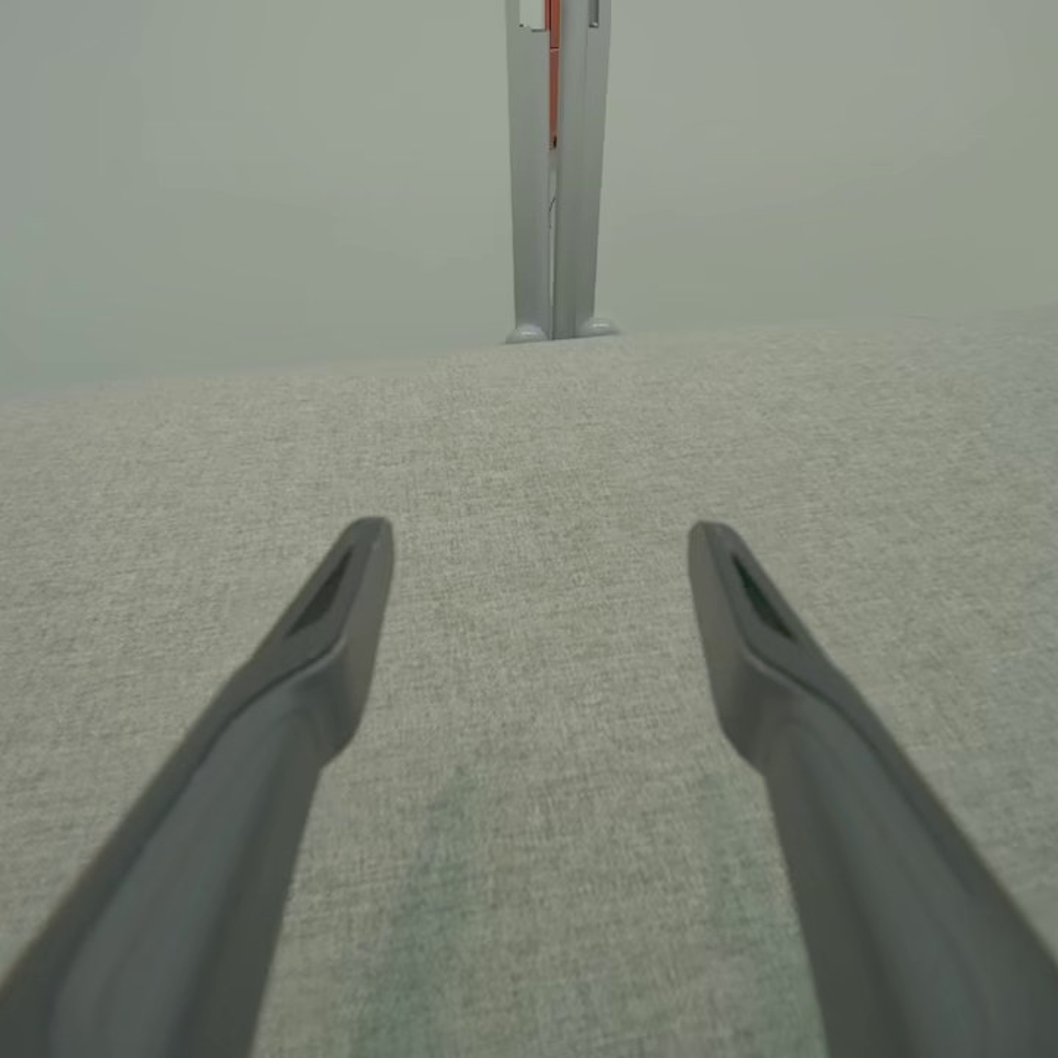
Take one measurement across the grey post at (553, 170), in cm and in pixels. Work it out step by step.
Real size ≈ 7.6 cm
Edges: (511, 171), (603, 170)
Size in the image = √((603 − 511)² + (171 − 170)²) = 92 px
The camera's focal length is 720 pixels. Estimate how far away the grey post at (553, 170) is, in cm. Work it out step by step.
Distance from the camera = focal length × real size / size in the image = 720 × 7.6 / 92 = 59.5 cm
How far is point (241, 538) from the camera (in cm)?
20.0
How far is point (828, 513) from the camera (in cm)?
20.2
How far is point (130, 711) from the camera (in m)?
0.15
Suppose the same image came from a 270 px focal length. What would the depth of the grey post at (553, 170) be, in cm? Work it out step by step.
Distance from the camera = focal length × real size / size in the image = 270 × 7.6 / 92 = 22.3 cm
